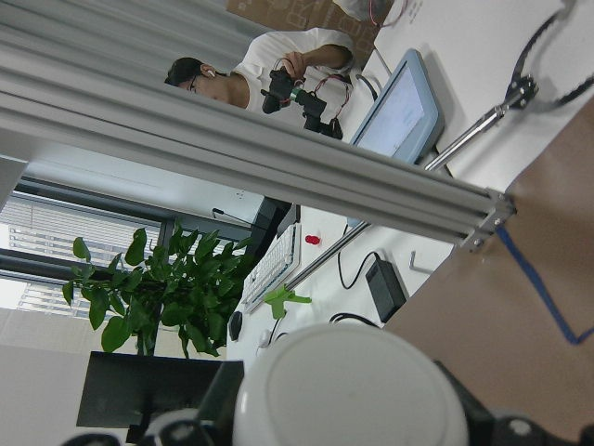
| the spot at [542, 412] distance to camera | 36 cm |
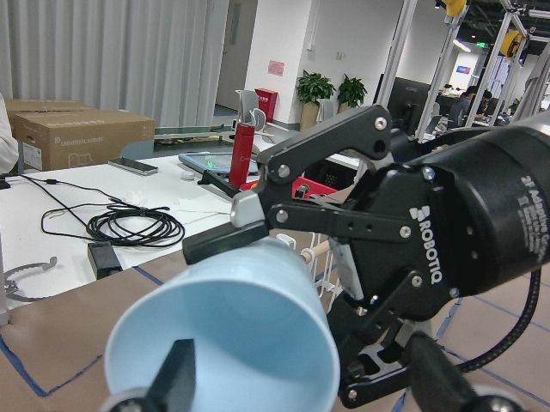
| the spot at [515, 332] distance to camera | 28 cm |
